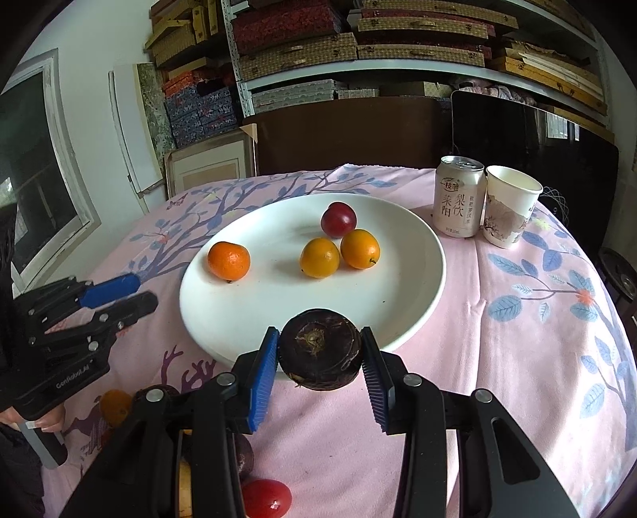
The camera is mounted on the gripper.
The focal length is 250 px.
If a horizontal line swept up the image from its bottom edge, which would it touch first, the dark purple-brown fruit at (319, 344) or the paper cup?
the dark purple-brown fruit

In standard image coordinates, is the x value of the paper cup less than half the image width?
no

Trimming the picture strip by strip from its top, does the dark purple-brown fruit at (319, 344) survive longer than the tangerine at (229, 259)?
yes

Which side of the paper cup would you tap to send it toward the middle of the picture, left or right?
right

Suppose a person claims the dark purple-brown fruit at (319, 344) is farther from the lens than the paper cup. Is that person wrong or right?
wrong

